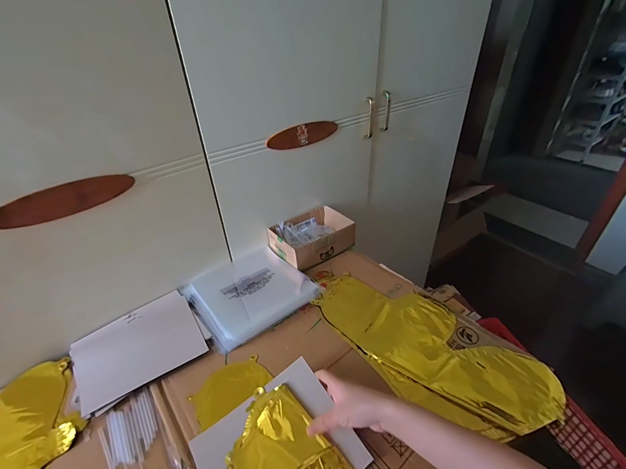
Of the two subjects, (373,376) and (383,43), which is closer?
(373,376)

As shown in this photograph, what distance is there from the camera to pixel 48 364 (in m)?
0.538

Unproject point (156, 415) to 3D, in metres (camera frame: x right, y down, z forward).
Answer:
(-0.238, 0.276, 0.465)

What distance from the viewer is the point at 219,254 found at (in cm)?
71.4

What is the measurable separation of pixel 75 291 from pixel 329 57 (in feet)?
2.425

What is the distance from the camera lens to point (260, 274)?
2.289ft

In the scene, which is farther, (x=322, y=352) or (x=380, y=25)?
(x=380, y=25)

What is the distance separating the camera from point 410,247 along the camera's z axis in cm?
151.3

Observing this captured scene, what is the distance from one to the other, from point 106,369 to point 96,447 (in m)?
0.127

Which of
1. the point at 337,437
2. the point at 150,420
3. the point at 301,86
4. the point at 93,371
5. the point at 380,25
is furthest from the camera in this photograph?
the point at 301,86

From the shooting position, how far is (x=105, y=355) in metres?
0.548

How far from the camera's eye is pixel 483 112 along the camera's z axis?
86.69 inches

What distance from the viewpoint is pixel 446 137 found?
1.158m

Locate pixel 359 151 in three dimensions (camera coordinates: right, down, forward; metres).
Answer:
(0.128, -0.231, 0.850)

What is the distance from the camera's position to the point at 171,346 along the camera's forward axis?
55.6 centimetres

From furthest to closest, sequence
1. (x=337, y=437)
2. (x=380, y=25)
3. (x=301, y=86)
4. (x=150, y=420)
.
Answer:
(x=301, y=86) → (x=380, y=25) → (x=150, y=420) → (x=337, y=437)

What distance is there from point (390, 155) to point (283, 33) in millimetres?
779

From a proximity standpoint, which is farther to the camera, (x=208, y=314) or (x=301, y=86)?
(x=301, y=86)

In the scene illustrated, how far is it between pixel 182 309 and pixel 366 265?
1.360ft

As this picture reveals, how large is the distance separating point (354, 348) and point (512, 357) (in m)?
0.271

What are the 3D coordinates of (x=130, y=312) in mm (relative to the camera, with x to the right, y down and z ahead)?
(-371, 158, 622)

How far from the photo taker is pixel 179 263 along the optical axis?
0.673 metres

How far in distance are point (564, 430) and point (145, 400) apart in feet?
3.111
